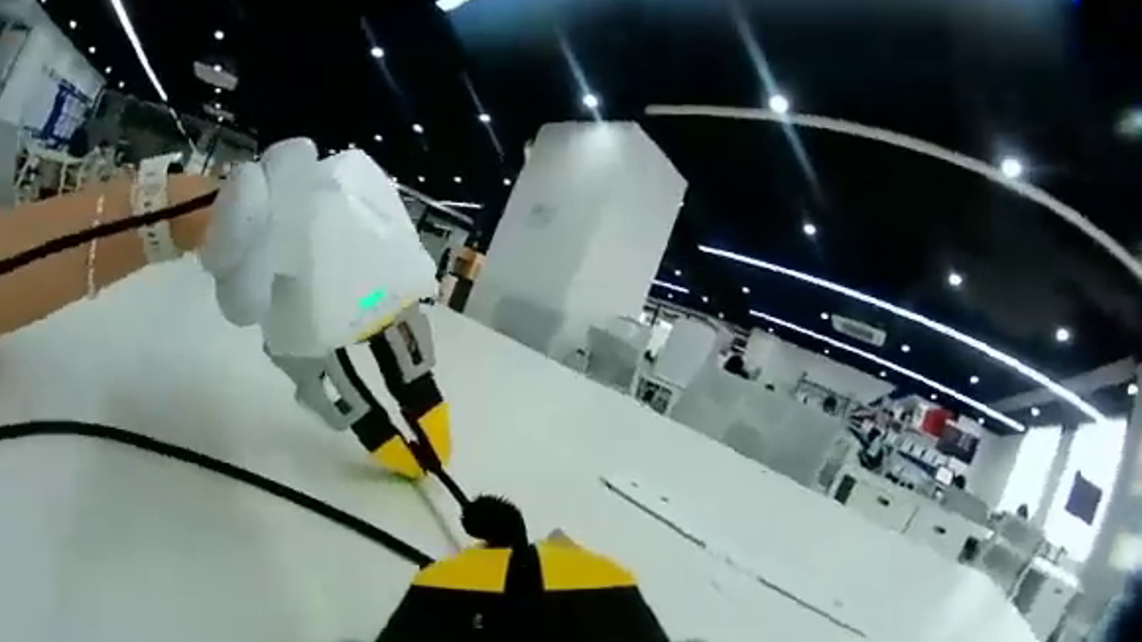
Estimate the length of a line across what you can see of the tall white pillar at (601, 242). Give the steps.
Real size ≈ 144.8 cm
Opposite edges: (506, 205), (658, 265)
Size in pixels = √((658 - 506)² + (265 - 205)²) = 163 px
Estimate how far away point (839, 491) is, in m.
1.576
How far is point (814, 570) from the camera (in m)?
0.285
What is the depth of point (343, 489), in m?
0.209
